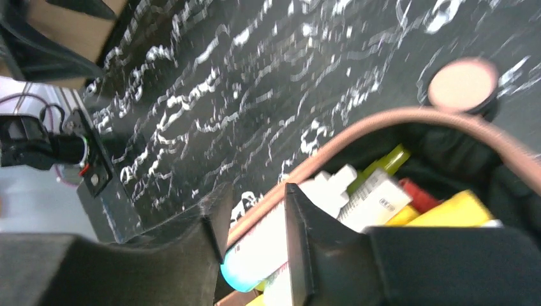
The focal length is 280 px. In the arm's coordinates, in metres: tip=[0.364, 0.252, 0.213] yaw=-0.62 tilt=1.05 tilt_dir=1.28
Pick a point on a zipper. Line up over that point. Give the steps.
Zipper: pixel (517, 156)
Where the gripper would land: (315, 185)
Offset right in the picture ~ 0.134 m
Offset up in the picture ~ 0.019 m
Picture right, in the arm's axes = (cos(yaw), sin(yaw)) = (cos(-0.62), sin(-0.62)) = (0.814, -0.581)
Picture up, in the arm's axes = (-sin(yaw), cos(yaw)) = (0.581, 0.814)
Move = offset right * picture right + offset up * picture up = 0.134 * (0.814, -0.581) + 0.019 * (0.581, 0.814) = (0.120, -0.062) m
Target = tip + move = (0.364, 0.252) + (0.120, -0.062) = (0.484, 0.190) m
Length of the move = sqrt(0.120**2 + (-0.062)**2) = 0.135 m
Already lined up (within 0.02 m)? 0.135 >= 0.02, so no
